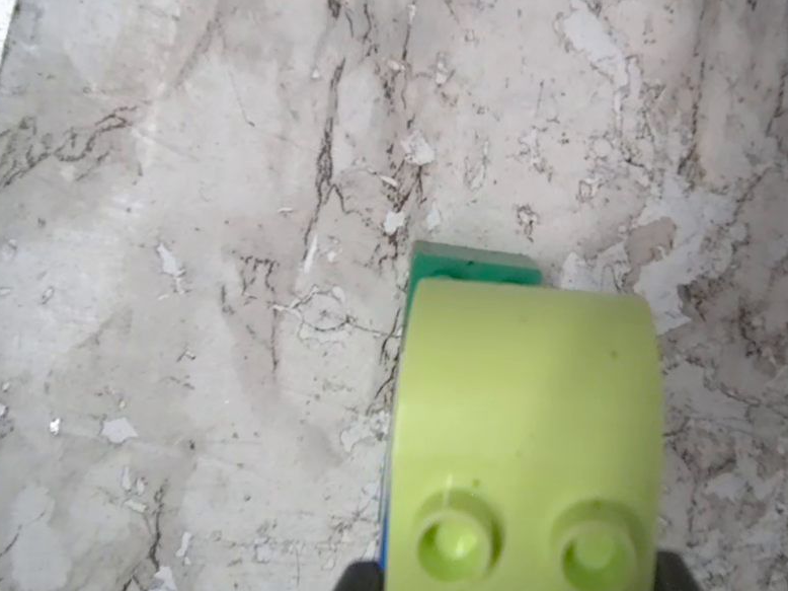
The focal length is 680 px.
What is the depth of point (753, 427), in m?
0.196
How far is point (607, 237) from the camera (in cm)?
18.5
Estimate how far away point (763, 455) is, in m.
0.198
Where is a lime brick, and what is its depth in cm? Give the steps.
Location: (525, 464)
Opposite edges: (389, 497), (656, 519)
Apparent size = sqrt((656 - 389)^2 + (519 - 497)^2) = 268 px
True size: about 3.0 cm
Distance = focal length * true size / apparent size = 680 * 3.0 / 268 = 7.6 cm
